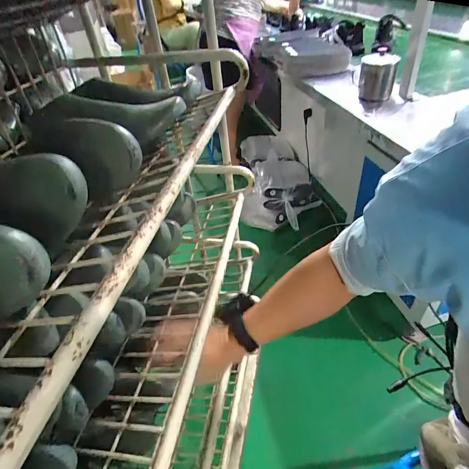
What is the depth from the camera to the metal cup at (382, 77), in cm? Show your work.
Edge pixels: (378, 52), (378, 102)
Physical size parallel to the image plane ≈ 14.4 cm
Size in the image = 102 - 52 = 50 px
Focal length ≈ 320 px
Depth = focal length × physical size / size in the image = 320 × 14.4 / 50 = 92.2 cm
